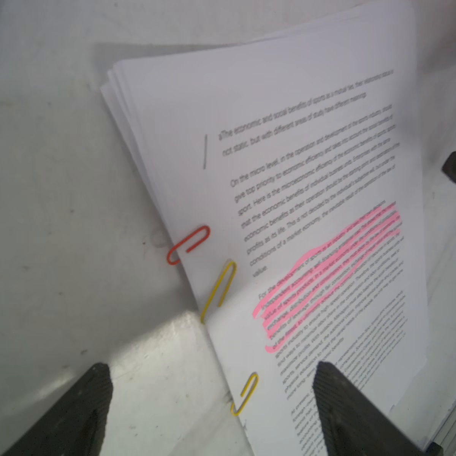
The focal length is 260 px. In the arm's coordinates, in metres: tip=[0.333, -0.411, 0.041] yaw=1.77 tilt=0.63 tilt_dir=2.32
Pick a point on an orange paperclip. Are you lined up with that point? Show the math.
Orange paperclip: pixel (188, 244)
Going straight down, the gripper lands at: (179, 345)
Error right in the image ≈ 0.004 m
Error up in the image ≈ 0.042 m
Image right, in the arm's axes = (cos(yaw), sin(yaw)) = (cos(1.77), sin(1.77)) = (-0.198, 0.980)
Image up, in the arm's axes = (-sin(yaw), cos(yaw)) = (-0.980, -0.198)
Move = error right × image right + error up × image up = 0.004 × (-0.198, 0.980) + 0.042 × (-0.980, -0.198) = (-0.042, -0.004) m
Goal = tip + move = (0.333, -0.411) + (-0.042, -0.004) = (0.291, -0.415) m
Length of the move = √((-0.042)² + (-0.004)²) = 0.042 m
Lined up (within 0.02 m)? 0.042 ≥ 0.02, so no
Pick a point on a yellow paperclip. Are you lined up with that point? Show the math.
Yellow paperclip: pixel (219, 290)
Going straight down, the gripper lands at: (179, 345)
Error right in the image ≈ 0.020 m
Error up in the image ≈ 0.020 m
Image right, in the arm's axes = (cos(yaw), sin(yaw)) = (cos(1.77), sin(1.77)) = (-0.198, 0.980)
Image up, in the arm's axes = (-sin(yaw), cos(yaw)) = (-0.980, -0.198)
Move = error right × image right + error up × image up = 0.020 × (-0.198, 0.980) + 0.020 × (-0.980, -0.198) = (-0.024, 0.016) m
Goal = tip + move = (0.333, -0.411) + (-0.024, 0.016) = (0.309, -0.395) m
Length of the move = √((-0.024)² + 0.016²) = 0.029 m
Lined up (within 0.02 m)? 0.029 ≥ 0.02, so no
